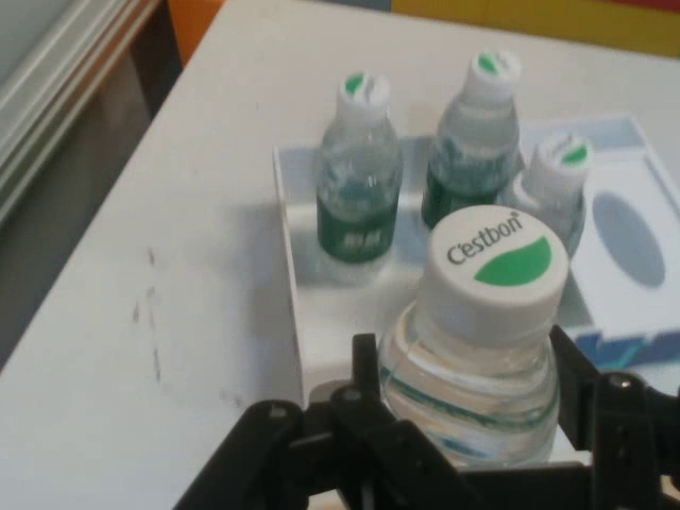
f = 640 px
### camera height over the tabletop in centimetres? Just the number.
42.5

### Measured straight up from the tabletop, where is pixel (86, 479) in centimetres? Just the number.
0.0

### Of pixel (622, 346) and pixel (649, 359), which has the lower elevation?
pixel (649, 359)

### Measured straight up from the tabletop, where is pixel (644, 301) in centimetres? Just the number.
7.0

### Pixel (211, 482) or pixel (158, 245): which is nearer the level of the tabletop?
pixel (158, 245)

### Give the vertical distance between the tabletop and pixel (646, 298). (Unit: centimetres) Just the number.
7.0

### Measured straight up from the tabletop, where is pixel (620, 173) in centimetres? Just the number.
7.1

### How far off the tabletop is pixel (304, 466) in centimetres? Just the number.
29.5

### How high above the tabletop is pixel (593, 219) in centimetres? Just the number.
7.0

